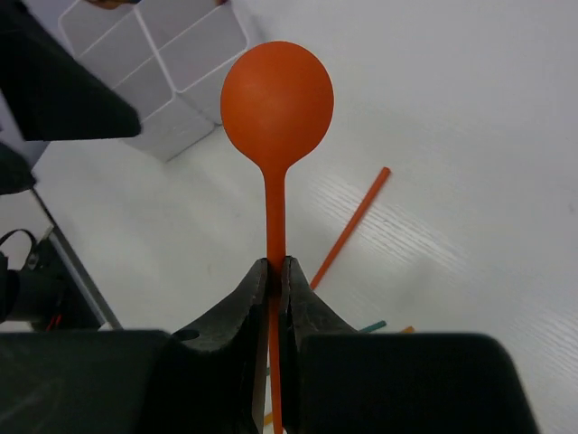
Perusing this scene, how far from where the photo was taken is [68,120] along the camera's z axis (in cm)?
18.5

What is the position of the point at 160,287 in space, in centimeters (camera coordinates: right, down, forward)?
(-14.8, 7.7, 40.3)

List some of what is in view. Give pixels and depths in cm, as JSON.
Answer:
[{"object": "bowl", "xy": [276, 95], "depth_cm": 12.3}]

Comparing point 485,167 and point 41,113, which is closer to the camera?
point 41,113

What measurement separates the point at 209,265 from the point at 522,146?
306 millimetres

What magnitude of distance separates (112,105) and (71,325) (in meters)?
0.378

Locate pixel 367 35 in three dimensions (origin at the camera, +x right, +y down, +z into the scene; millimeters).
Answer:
(80, -192, 370)

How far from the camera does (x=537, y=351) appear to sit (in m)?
0.237

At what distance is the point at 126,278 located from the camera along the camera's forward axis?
0.432 meters

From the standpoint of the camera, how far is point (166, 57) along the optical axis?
372 millimetres

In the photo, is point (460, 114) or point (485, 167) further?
point (460, 114)

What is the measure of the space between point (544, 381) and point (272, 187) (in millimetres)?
231

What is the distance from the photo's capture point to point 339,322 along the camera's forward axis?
82 mm

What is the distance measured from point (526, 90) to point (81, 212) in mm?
549

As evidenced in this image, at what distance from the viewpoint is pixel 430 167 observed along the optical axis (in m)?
0.303

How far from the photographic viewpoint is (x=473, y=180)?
285 millimetres

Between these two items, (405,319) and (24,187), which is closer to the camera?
(24,187)

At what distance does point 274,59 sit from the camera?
0.409ft
